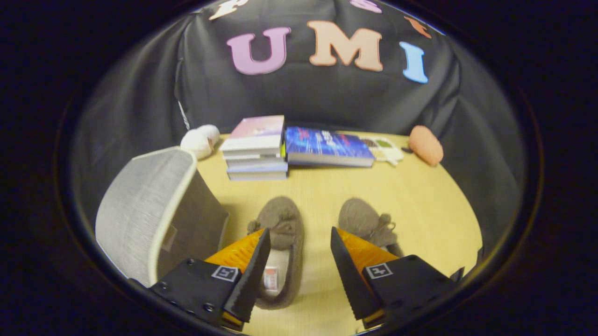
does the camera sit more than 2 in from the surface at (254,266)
Yes.
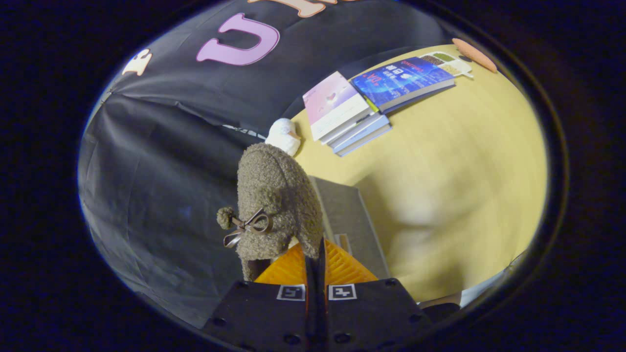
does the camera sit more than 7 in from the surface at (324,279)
No.
